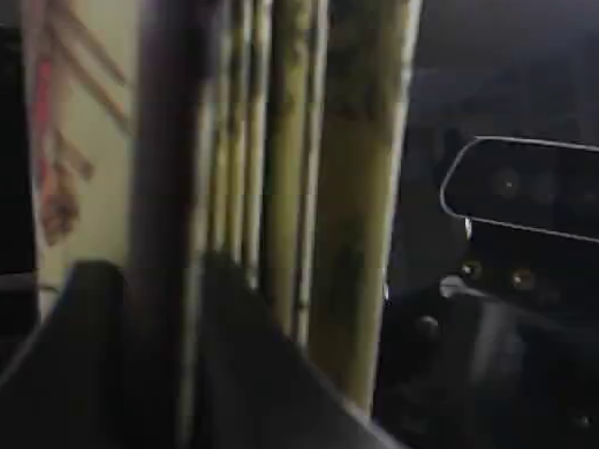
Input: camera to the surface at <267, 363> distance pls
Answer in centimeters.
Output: Roughly 9.6 centimeters.
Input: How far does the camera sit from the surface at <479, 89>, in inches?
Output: Roughly 205.1 inches.
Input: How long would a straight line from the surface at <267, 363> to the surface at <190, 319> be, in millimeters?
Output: Roughly 8 millimeters.
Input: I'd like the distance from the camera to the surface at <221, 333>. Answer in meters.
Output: Roughly 0.097 meters.
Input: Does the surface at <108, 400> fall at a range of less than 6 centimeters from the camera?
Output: No.
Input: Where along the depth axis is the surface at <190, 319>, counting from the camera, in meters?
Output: Roughly 0.099 meters.
